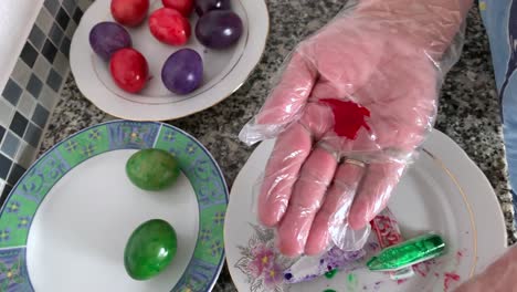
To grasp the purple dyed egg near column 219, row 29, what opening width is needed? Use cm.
4.1 cm.
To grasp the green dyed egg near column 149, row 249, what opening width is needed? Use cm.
4.3 cm.
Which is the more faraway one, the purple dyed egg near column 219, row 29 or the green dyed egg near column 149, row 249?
The purple dyed egg.
